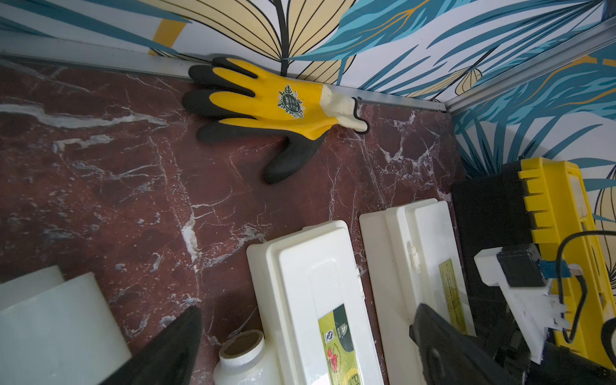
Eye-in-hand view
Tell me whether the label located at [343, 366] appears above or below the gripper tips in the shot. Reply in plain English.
The label located at [343, 366] appears below the gripper tips in the shot.
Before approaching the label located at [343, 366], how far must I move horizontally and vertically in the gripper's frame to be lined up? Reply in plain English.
Shift 31 millimeters to the right and 118 millimeters down.
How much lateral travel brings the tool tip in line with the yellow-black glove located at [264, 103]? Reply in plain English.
About 51 millimeters to the left.
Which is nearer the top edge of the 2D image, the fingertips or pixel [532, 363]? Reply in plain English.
The fingertips are nearer the top of the 2D image than pixel [532, 363].
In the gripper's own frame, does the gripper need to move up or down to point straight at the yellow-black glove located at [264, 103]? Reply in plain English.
The gripper should go up.
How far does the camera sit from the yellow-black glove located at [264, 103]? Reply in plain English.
It's about 260 millimeters away.
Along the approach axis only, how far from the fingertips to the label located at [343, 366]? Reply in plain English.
38 millimeters ahead.
